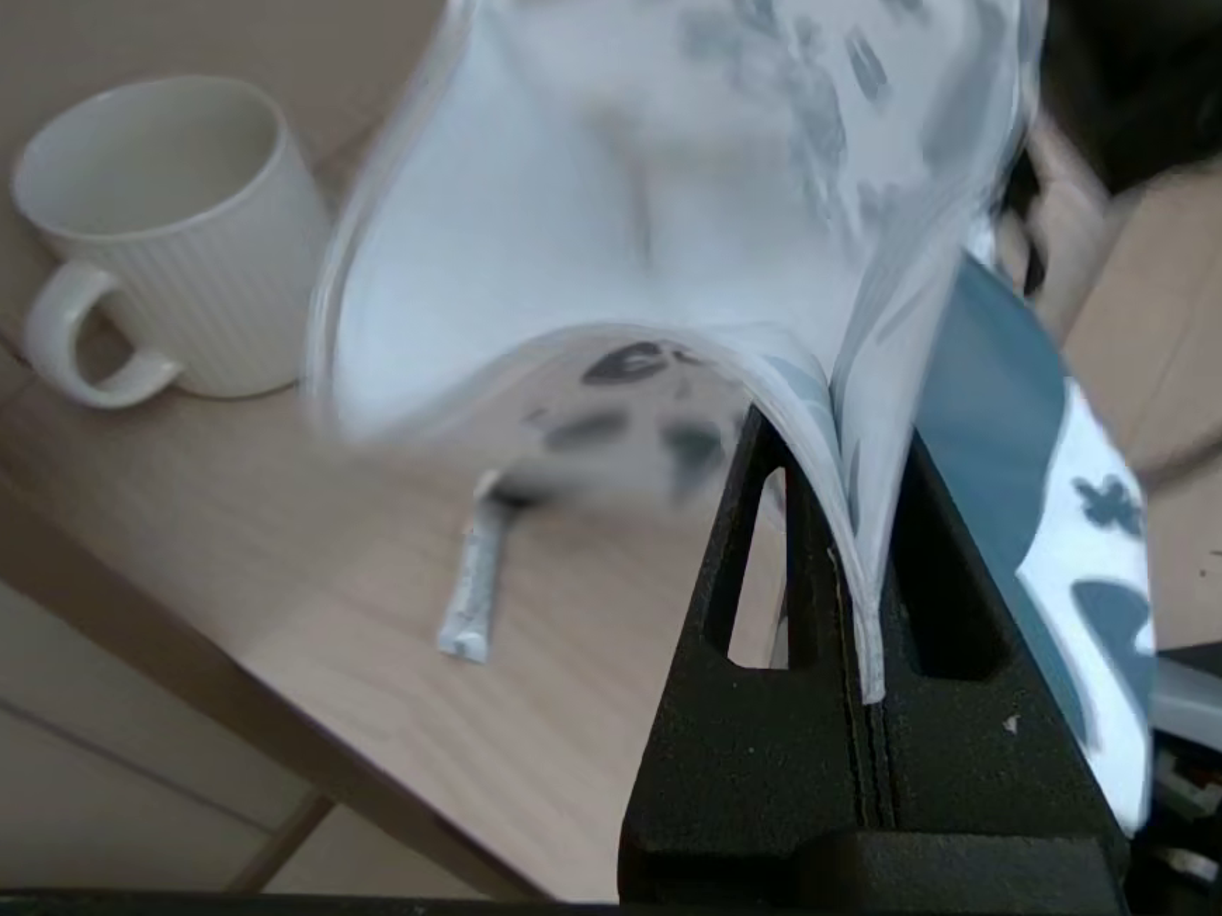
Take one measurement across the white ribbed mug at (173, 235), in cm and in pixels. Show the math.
Real size ≈ 12.5 cm
Edges: (161, 80), (185, 389)
Size in the image = √((185 − 161)² + (389 − 80)²) = 310 px
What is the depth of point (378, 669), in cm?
32.2
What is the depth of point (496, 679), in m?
0.32
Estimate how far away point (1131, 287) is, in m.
1.38
